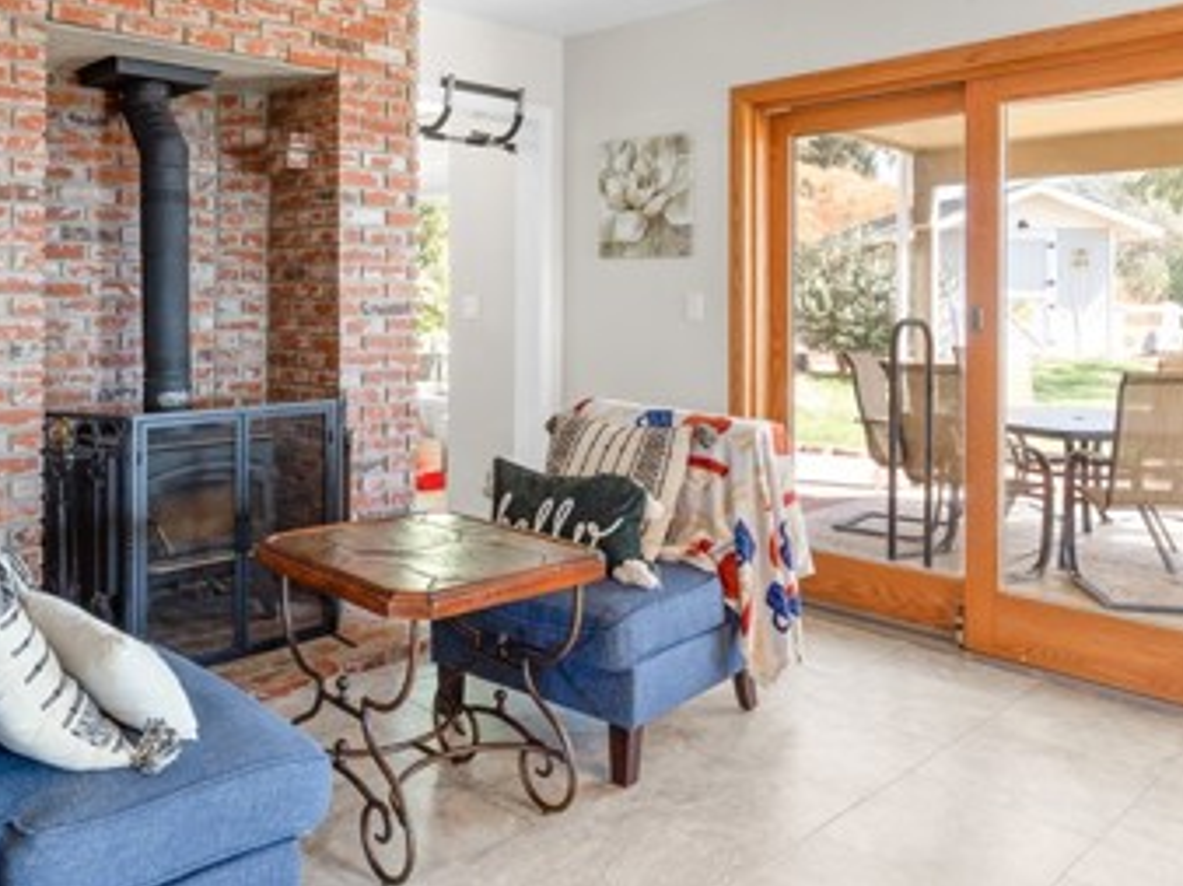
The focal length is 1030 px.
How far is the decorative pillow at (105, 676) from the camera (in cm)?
173.0
